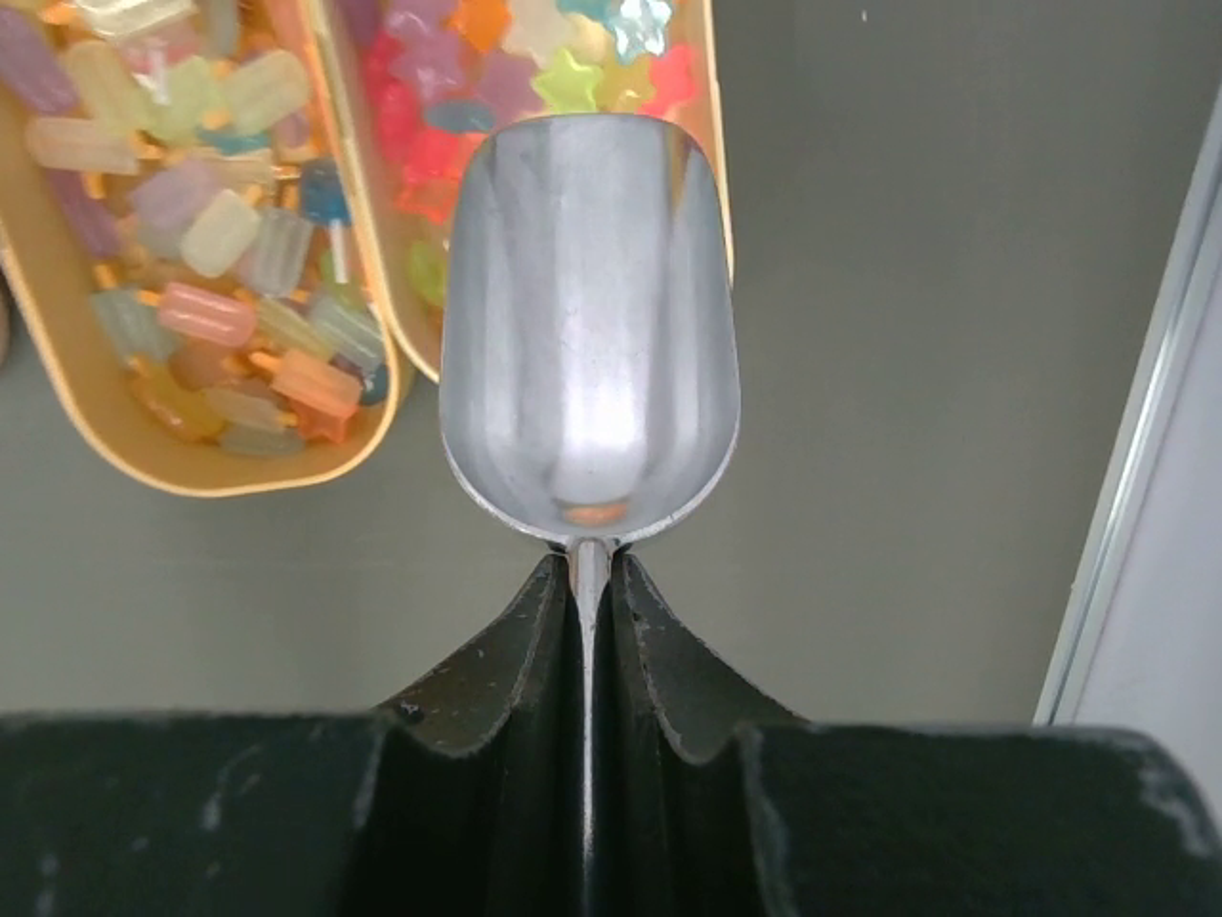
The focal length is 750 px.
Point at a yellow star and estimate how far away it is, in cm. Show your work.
Position in the image: (566, 85)
Endpoints: (531, 80), (598, 80)
Size in the image = 598 - 531 = 67 px
True size ≈ 2.0 cm
Distance = focal length * true size / size in the image = 750 * 2.0 / 67 = 22.4 cm
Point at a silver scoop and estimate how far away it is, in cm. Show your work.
Position in the image: (592, 362)
Endpoints: (441, 429), (739, 410)
Size in the image = sqrt((739 - 441)^2 + (429 - 410)^2) = 299 px
True size ≈ 4.5 cm
Distance = focal length * true size / size in the image = 750 * 4.5 / 299 = 11.3 cm
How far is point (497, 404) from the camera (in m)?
0.110
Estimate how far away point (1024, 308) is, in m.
0.269
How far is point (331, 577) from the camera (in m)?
0.299
